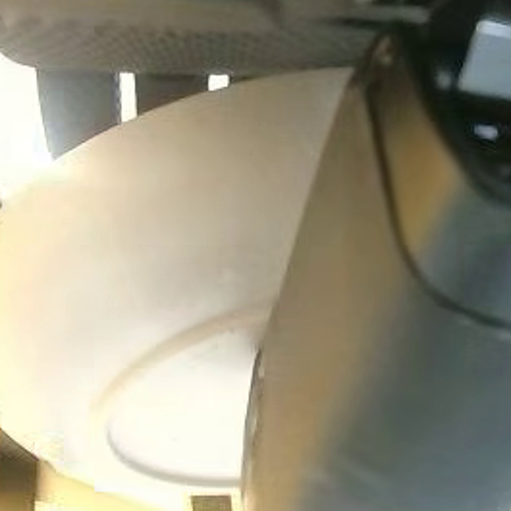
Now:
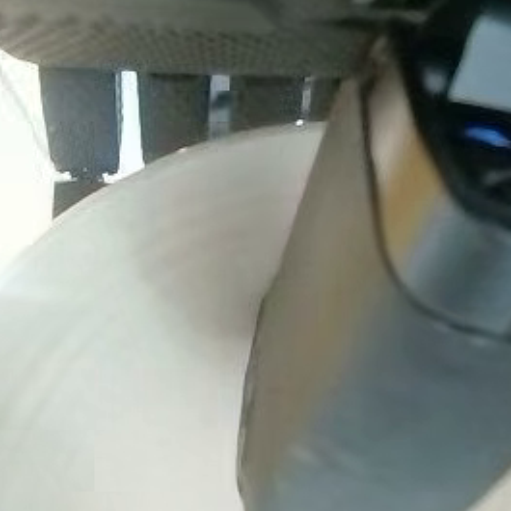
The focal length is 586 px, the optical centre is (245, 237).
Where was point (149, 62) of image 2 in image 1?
on the gripper
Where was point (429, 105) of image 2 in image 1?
on the gripper
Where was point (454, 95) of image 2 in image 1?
on the gripper
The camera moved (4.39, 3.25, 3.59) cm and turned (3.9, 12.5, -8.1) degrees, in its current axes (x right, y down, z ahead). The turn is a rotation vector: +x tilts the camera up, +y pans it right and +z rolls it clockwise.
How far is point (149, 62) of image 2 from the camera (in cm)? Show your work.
In image 1: it moves with the camera, so can't triangulate
Estimated depth: about 7.8 cm
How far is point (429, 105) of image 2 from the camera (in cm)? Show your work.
In image 1: it moves with the camera, so can't triangulate
Estimated depth: about 4.8 cm
